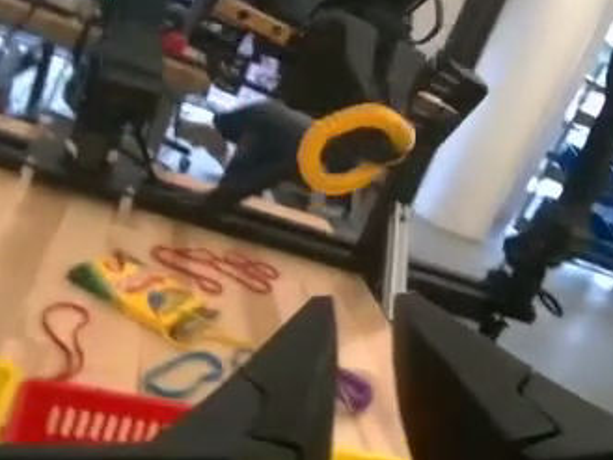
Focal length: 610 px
Farther one, point (17, 230) or point (310, 62)? point (17, 230)
Need depth of point (263, 338) from the camera. In inches, please. 21.3
Depth estimate for point (483, 446), please. In inches, please. 2.7
